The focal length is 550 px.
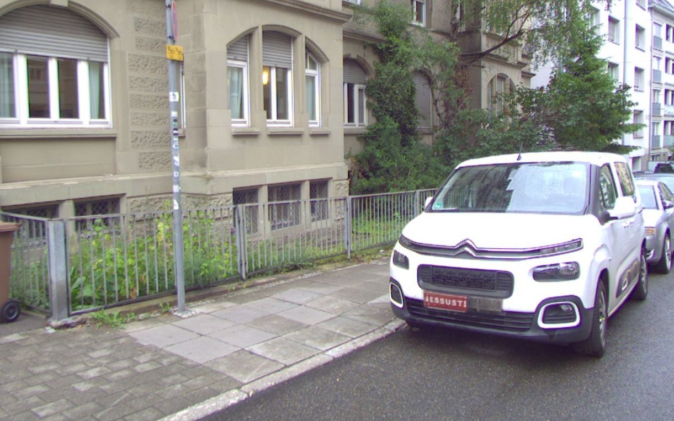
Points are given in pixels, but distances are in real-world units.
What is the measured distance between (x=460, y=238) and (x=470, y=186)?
90.9 inches

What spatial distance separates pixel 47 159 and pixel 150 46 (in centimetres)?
273

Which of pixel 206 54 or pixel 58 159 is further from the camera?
pixel 206 54

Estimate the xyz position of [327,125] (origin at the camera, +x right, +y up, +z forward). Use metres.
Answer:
(-0.22, 1.82, 12.13)

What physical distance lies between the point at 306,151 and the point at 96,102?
4.40 metres

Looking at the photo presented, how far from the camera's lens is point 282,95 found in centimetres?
1305

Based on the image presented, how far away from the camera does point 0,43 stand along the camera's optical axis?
7453mm

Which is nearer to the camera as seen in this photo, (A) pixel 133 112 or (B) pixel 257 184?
(A) pixel 133 112

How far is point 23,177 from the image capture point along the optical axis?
7.82 metres

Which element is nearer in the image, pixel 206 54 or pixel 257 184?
pixel 206 54

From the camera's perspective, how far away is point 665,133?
173 feet

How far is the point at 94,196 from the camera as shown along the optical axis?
869cm

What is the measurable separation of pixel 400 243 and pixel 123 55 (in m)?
6.22

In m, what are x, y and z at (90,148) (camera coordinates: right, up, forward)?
(-4.11, 0.99, 8.70)

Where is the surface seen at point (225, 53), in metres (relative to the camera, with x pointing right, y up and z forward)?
(-2.00, 2.72, 9.56)

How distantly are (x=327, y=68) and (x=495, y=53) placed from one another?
977 centimetres

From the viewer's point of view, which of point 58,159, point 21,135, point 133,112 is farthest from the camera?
point 133,112

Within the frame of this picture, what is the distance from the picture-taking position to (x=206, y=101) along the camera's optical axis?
935cm

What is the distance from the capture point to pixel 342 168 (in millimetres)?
12647

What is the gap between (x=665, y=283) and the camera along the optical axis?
8169 mm

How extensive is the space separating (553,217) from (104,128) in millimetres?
7089

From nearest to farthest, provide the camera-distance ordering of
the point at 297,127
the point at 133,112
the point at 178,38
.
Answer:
the point at 178,38
the point at 133,112
the point at 297,127

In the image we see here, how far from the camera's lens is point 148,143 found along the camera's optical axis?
955 cm
